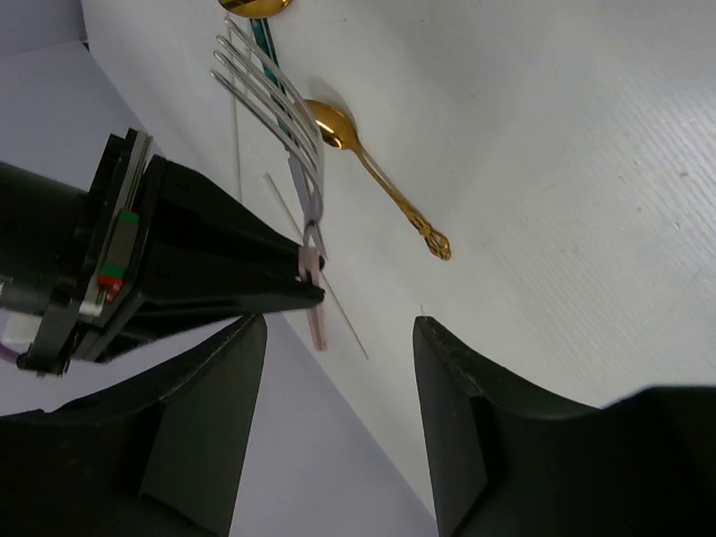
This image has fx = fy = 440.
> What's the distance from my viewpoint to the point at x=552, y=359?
Estimated at 30.4cm.
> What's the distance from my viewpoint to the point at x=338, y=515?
Estimated at 60.1cm.
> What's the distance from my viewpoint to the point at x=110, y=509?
Estimated at 6.3cm.
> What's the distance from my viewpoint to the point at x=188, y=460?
Estimated at 8.5cm.
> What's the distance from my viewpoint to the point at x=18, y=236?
Estimated at 15.2cm.
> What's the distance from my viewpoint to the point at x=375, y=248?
Estimated at 38.7cm.
